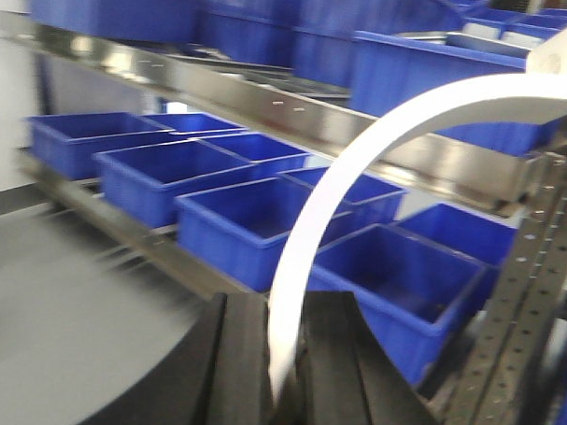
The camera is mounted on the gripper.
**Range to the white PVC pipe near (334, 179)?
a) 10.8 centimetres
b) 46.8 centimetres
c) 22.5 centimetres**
a)

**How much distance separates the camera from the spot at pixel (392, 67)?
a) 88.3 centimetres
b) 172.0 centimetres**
a)

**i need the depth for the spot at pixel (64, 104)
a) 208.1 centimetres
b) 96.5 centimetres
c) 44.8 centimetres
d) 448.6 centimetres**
a)

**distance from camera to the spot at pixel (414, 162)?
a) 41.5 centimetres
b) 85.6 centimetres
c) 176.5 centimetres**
b)

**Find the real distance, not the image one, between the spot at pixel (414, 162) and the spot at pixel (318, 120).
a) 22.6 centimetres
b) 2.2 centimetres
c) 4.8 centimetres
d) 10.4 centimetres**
a)

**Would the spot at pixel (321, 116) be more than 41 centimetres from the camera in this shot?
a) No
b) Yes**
b)

